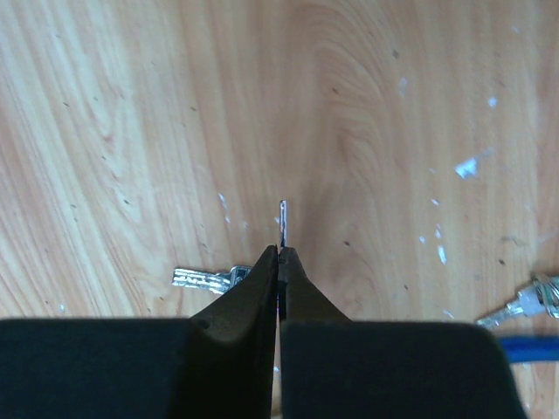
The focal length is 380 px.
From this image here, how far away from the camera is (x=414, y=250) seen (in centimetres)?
17.1

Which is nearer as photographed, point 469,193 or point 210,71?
point 210,71

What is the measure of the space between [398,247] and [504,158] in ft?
0.198

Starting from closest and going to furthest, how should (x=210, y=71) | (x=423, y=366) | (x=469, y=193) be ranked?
1. (x=423, y=366)
2. (x=210, y=71)
3. (x=469, y=193)

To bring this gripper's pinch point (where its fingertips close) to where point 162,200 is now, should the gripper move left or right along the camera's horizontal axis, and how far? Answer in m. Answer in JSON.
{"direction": "left", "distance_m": 0.049}

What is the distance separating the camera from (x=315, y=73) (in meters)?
0.145

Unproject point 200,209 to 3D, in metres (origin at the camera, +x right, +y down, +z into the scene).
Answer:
(-0.033, 0.000, 0.159)

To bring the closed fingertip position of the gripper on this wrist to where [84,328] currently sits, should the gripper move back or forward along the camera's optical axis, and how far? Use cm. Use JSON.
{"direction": "back", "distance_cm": 11.5}

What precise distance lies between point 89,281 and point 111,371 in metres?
0.152

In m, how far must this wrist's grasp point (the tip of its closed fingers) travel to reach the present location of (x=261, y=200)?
0.026

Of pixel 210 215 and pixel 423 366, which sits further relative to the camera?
pixel 210 215

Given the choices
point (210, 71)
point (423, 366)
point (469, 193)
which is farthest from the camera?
point (469, 193)

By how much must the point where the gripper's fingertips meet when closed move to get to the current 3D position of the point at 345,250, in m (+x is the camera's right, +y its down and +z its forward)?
(0.029, 0.000, 0.019)

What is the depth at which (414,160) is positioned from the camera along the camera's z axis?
157 millimetres

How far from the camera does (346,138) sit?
153 millimetres

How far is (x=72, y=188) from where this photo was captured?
6.03 inches

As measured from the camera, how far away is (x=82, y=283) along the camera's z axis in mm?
166

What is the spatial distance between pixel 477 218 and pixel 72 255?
179 mm

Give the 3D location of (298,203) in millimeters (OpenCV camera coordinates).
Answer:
(8, -2, 161)

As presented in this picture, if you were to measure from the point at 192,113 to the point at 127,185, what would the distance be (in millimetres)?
39

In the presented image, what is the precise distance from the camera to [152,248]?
163 mm

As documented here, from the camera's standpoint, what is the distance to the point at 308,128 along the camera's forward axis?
15.1 cm

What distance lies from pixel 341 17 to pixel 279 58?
27 mm

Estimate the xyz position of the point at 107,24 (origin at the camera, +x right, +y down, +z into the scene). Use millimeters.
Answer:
(-61, -66, 136)

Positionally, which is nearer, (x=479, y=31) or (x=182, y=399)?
(x=182, y=399)

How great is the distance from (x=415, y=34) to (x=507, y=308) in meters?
0.139

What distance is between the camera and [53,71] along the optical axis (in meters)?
0.140
